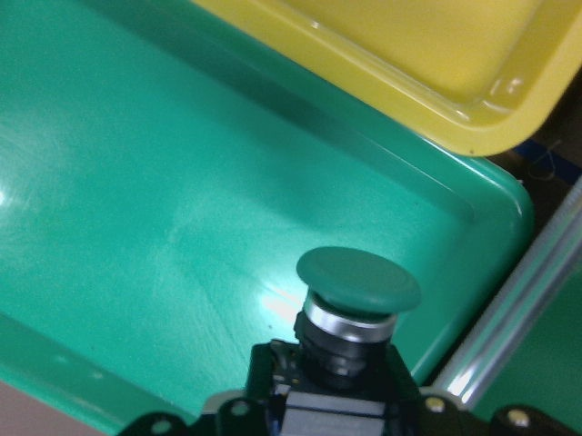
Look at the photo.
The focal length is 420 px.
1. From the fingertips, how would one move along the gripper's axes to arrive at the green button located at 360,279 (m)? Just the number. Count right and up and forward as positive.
(0.011, 0.039, -0.016)
